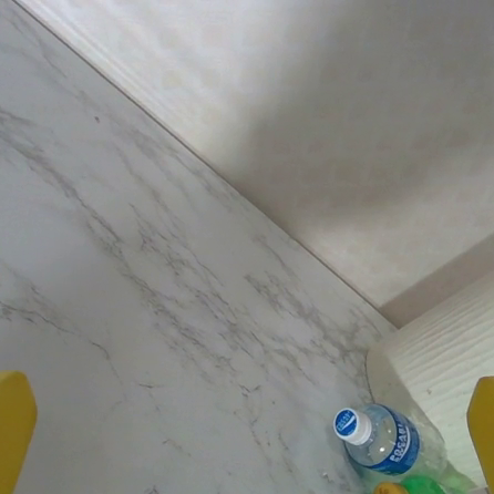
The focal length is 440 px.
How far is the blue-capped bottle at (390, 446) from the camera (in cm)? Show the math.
Actual size: about 6.0 cm
Edges: (387, 474), (394, 411)
Size in pixels = sqrt((394 - 387)^2 + (474 - 411)^2) = 63 px
Distance = focal length * actual size / size in pixels = 440 * 6.0 / 63 = 41.9 cm
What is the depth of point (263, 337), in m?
0.45
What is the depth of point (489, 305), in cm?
50.7
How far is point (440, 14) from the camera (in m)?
0.48
